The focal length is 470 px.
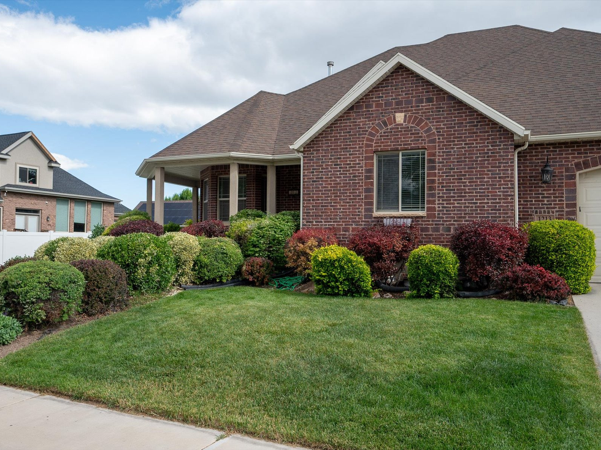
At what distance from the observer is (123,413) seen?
182 inches

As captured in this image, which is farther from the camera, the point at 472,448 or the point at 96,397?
the point at 96,397

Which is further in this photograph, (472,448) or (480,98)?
(480,98)

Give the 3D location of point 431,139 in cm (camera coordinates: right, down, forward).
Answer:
(319, -208, 1160)

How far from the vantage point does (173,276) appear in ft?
34.8

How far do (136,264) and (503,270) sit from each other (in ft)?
25.0

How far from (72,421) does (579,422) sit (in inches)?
180

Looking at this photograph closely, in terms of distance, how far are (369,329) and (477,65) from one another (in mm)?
12395

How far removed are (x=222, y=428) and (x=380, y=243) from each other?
22.6ft

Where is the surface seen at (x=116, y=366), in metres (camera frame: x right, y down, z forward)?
(-2.27, 1.74, 5.80)

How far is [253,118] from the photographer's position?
17499mm

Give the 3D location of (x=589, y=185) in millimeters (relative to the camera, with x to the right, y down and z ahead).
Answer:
(7071, -965, 11733)

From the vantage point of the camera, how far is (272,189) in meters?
15.4

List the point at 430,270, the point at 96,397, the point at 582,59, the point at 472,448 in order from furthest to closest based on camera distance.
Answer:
the point at 582,59, the point at 430,270, the point at 96,397, the point at 472,448

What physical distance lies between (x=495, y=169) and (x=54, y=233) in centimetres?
1507

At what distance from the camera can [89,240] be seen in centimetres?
1119

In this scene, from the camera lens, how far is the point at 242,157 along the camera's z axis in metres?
15.1

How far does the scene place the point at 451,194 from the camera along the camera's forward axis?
11333 mm

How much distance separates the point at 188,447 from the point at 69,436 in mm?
1180

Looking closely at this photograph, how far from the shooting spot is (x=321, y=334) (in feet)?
21.7

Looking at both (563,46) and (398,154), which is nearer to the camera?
(398,154)

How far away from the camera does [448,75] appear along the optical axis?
15.8 metres

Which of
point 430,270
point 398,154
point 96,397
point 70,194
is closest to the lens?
point 96,397
